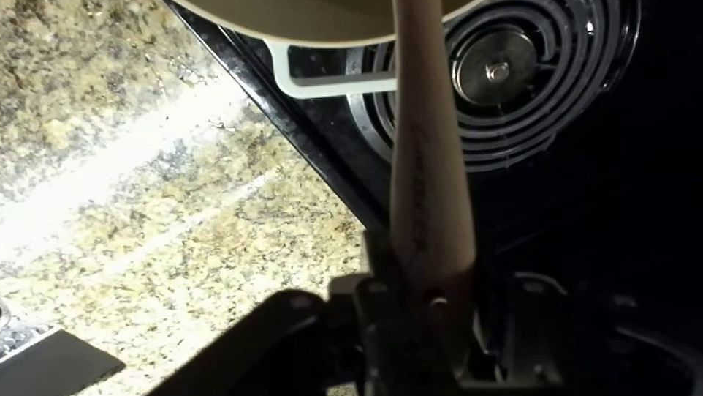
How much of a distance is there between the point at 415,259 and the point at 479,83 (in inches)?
11.83

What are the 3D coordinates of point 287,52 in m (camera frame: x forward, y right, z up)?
(0.273, -0.033, 0.074)

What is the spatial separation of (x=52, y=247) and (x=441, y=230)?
522mm

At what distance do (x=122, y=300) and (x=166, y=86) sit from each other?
0.949 feet

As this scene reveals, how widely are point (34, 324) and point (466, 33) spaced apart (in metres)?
0.822

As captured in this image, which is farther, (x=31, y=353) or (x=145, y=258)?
(x=31, y=353)

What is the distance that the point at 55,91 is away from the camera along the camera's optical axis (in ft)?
1.440

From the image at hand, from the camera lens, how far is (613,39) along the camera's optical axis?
412 millimetres

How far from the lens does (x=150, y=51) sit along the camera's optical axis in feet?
1.408

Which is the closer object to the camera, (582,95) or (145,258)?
(582,95)

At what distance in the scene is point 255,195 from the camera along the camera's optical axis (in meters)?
0.540

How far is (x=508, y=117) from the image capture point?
0.442 meters

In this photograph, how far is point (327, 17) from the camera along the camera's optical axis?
1.007ft

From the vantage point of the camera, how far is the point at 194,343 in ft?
2.238

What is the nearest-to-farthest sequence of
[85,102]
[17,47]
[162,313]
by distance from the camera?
[17,47] < [85,102] < [162,313]

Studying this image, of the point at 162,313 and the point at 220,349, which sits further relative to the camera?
the point at 162,313

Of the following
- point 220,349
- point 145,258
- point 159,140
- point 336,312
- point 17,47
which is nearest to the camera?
point 220,349

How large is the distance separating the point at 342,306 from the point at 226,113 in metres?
0.380

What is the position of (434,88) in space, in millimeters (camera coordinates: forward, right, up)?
(158, 24, 32)

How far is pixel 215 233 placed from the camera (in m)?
0.566

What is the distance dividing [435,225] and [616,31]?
13.27 inches

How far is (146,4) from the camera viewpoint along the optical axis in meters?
0.406

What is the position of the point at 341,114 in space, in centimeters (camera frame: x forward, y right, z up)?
(43.2, -0.8, 6.7)
